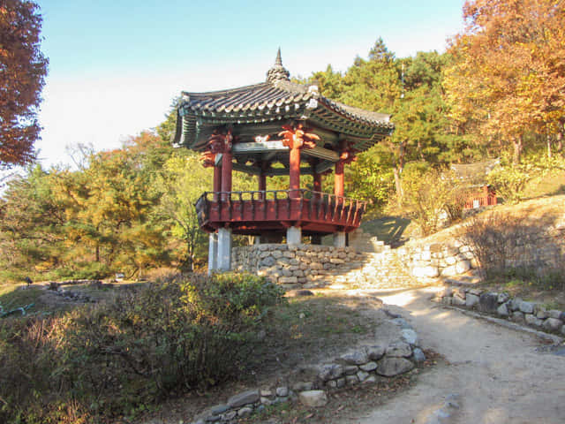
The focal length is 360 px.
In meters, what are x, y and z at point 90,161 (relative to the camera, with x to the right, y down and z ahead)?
(-11.31, -2.99, 21.36)

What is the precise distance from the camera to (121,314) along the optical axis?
447 cm

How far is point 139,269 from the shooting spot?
20.8 meters

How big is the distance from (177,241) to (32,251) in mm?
7232

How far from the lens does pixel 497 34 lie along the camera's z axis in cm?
1628

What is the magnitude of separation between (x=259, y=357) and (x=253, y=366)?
24cm

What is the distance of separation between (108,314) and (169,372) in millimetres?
1099

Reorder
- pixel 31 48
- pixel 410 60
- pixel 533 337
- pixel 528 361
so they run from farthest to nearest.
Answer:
pixel 410 60, pixel 31 48, pixel 533 337, pixel 528 361

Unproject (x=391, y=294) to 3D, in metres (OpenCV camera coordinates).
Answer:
(2.98, 2.25, 9.90)

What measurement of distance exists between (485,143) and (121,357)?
3092 cm

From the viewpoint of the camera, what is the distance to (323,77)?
1334 inches

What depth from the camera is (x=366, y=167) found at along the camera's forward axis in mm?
25047

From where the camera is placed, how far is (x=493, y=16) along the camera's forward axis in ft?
53.1

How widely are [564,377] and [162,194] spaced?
22.1 metres

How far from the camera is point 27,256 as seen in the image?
727 inches

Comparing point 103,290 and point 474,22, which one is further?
point 474,22

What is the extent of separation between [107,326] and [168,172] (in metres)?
28.9

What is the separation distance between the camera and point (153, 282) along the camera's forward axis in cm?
516

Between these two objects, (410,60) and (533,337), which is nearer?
(533,337)

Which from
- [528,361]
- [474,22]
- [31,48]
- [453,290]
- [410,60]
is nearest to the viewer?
[528,361]

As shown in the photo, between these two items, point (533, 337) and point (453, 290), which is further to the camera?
point (453, 290)

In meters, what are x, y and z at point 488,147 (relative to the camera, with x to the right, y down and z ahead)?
(16.87, -5.31, 29.67)

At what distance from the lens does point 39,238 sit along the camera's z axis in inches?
776
